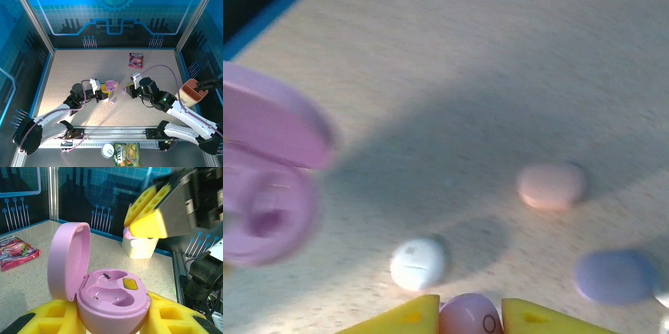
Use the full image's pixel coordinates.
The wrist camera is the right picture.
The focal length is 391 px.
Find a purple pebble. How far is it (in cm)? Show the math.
Location: (615, 274)
Opposite edges: (574, 276), (658, 276)
Span in pixels = 658 - 574 = 84 px
Real span ≈ 6.1 cm
Distance = focal length × real span / span in pixels = 391 × 6.1 / 84 = 28.4 cm
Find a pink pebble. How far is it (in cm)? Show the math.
Location: (551, 185)
Opposite edges: (518, 189), (586, 185)
Span in pixels = √((586 - 518)² + (189 - 185)²) = 68 px
Real span ≈ 6.1 cm
Distance = focal length × real span / span in pixels = 391 × 6.1 / 68 = 35.1 cm
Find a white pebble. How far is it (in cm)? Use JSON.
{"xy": [418, 262], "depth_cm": 34.4}
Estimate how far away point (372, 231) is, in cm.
39.6
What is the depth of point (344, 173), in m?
0.444
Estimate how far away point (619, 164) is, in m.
0.372
